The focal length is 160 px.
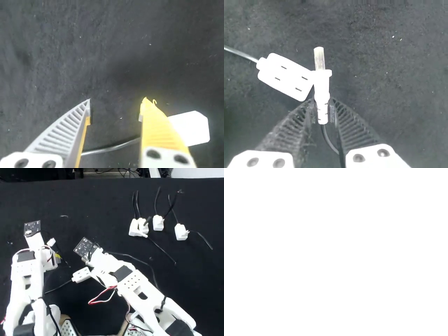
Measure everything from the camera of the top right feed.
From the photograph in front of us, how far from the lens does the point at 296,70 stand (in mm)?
154

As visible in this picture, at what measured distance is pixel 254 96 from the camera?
0.161 metres

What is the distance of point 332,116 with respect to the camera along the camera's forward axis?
0.116 metres

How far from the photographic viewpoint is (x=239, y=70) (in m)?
0.161

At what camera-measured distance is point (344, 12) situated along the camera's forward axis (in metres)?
0.179

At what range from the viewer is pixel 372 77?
0.180m

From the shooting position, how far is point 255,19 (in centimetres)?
16.5

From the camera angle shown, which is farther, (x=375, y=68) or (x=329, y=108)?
(x=375, y=68)

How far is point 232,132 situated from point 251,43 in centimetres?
9.0

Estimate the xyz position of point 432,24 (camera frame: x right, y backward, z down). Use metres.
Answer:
(0.120, -0.194, -0.070)

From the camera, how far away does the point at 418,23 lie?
191 mm

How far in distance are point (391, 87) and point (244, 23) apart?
17.2cm

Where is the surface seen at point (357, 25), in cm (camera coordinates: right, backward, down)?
(2.6, -18.1, -6.4)

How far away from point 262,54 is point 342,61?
84 millimetres

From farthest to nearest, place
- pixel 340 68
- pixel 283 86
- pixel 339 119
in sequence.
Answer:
pixel 340 68 > pixel 283 86 > pixel 339 119

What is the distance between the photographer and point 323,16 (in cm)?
17.6

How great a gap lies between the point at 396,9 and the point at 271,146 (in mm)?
191

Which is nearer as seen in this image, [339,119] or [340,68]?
[339,119]

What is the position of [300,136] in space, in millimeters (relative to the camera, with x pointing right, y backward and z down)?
(-18, -87, 30)

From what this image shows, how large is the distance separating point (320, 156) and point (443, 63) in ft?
0.587

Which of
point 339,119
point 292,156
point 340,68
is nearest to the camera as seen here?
point 292,156

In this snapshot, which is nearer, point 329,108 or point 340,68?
point 329,108

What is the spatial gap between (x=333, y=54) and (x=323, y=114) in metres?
0.076
